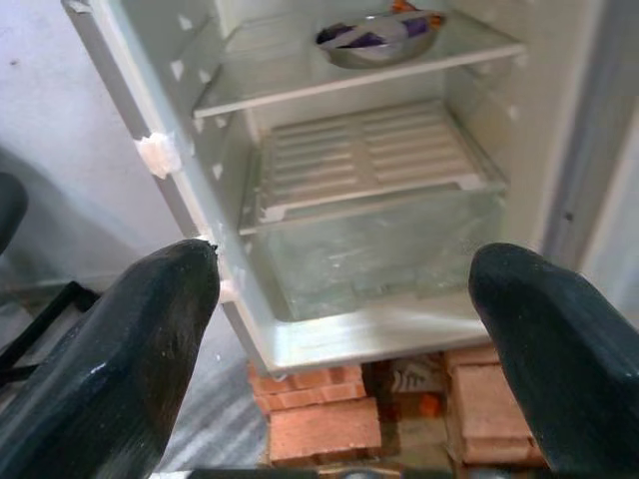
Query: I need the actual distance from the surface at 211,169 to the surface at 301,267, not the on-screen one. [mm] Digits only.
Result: 220
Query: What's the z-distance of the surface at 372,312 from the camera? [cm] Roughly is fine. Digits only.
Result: 70
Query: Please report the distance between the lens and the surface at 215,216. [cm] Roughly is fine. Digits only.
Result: 49
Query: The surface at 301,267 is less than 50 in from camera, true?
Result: Yep
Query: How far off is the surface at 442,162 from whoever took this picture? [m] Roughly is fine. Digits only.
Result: 0.57
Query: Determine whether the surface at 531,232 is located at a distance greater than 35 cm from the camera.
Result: Yep
